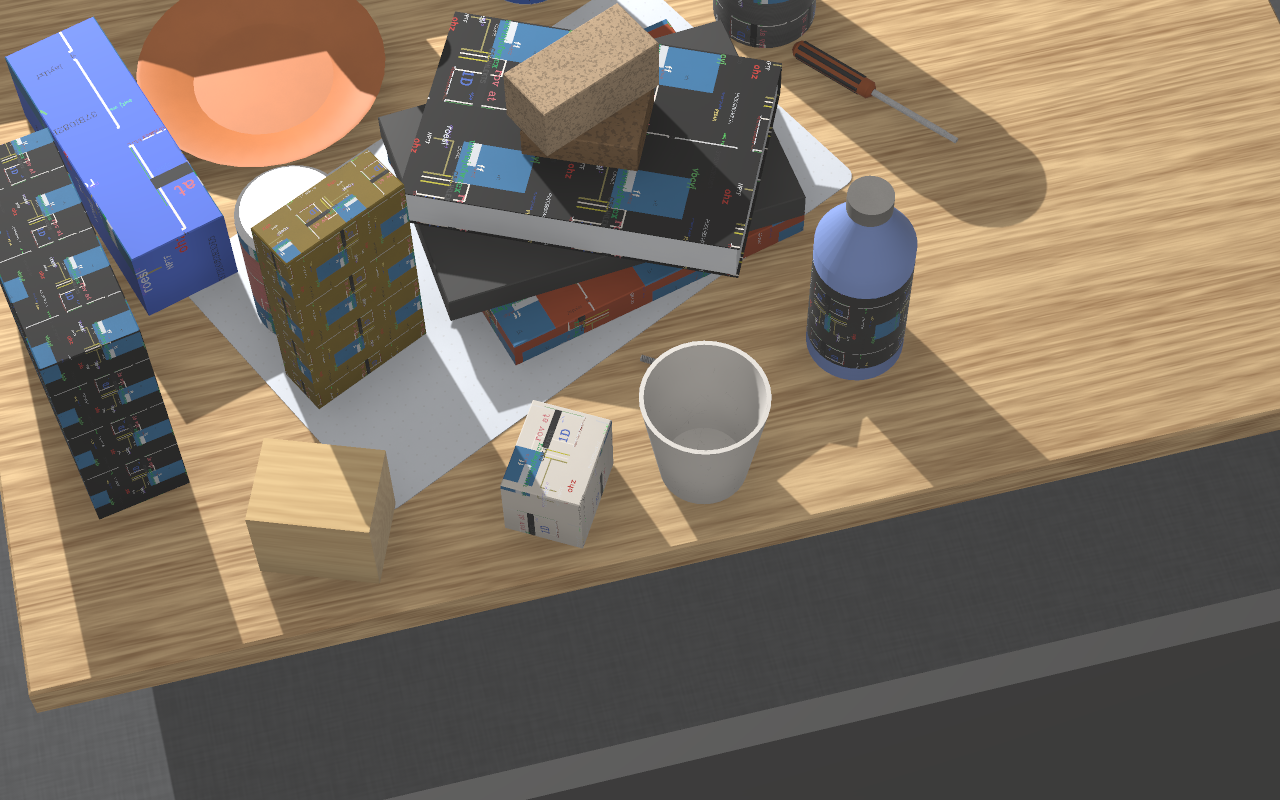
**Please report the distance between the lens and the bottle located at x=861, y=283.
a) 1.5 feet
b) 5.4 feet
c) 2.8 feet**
b) 5.4 feet

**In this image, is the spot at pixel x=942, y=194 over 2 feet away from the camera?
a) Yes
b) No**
a) Yes

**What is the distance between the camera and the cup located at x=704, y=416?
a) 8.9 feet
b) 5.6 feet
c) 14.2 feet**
b) 5.6 feet

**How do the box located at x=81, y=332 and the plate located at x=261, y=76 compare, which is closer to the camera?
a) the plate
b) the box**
b) the box

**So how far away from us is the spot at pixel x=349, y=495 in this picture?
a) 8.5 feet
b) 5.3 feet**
b) 5.3 feet

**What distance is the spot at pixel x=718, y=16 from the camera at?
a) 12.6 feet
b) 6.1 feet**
b) 6.1 feet

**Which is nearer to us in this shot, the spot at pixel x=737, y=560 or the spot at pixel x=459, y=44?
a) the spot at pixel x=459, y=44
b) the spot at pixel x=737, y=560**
a) the spot at pixel x=459, y=44

